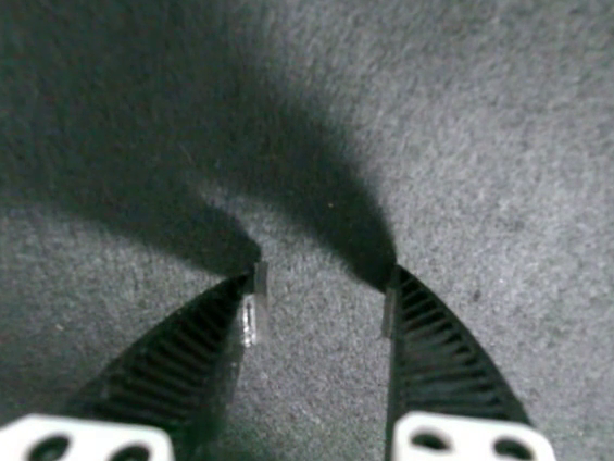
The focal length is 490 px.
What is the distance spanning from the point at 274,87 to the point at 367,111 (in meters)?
0.021

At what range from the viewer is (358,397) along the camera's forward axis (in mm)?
151

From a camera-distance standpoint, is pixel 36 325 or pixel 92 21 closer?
pixel 92 21

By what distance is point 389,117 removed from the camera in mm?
107

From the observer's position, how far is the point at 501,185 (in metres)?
0.116

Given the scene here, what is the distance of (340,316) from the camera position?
0.444 feet

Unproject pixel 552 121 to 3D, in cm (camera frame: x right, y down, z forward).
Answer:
(5.3, -2.4, 10.8)

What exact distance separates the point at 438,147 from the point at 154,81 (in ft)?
0.207

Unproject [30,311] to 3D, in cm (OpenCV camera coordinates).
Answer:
(-7.5, 2.2, 13.3)

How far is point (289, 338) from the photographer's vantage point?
0.139 metres

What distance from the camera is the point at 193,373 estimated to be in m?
0.093

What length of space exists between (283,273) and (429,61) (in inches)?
2.42

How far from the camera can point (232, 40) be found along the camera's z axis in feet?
0.323

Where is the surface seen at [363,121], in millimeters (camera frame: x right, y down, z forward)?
(12, -24, 107)

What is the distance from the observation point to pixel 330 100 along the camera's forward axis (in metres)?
0.105

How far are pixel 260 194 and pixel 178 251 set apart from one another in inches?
1.05

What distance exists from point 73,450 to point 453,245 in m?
0.092

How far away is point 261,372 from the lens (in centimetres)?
14.5

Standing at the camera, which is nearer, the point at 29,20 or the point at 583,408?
the point at 29,20

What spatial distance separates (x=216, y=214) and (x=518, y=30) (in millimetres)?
76

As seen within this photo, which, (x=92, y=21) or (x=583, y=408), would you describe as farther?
(x=583, y=408)
